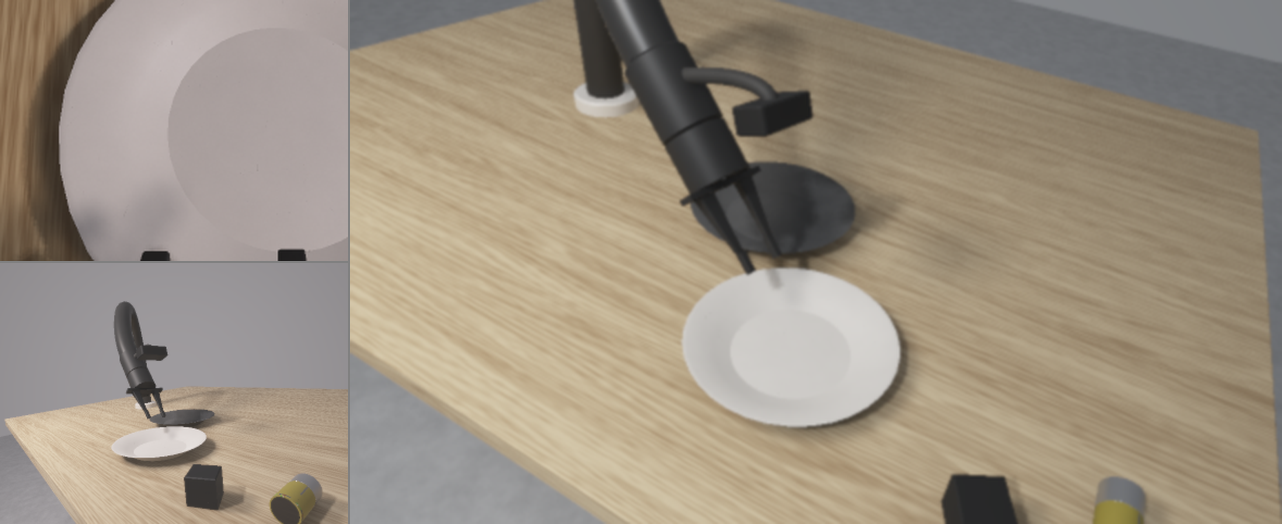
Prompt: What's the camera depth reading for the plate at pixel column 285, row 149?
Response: around 18.9 centimeters

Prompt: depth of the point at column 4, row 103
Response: around 20.9 centimeters

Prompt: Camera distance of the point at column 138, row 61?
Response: around 19.7 centimeters

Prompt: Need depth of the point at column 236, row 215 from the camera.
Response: around 18.2 centimeters

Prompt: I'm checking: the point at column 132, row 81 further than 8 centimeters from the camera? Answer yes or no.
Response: yes

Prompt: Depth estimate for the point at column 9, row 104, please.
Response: around 20.9 centimeters

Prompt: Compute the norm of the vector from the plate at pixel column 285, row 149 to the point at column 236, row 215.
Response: around 3.8 centimeters

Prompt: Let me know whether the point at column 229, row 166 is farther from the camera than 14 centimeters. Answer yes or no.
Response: yes

